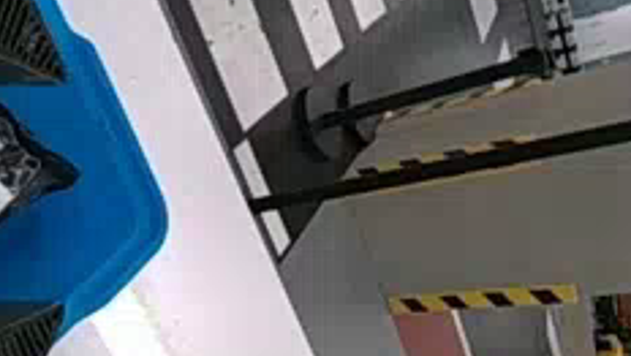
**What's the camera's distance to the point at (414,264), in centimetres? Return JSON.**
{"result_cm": 265.3}

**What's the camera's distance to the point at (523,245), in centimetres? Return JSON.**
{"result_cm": 244.6}

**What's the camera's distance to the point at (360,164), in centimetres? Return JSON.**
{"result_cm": 271.8}

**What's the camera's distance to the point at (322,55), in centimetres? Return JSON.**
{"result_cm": 269.2}

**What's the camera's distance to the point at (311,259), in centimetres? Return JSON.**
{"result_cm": 225.2}

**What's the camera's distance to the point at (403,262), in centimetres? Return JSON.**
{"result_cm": 267.1}

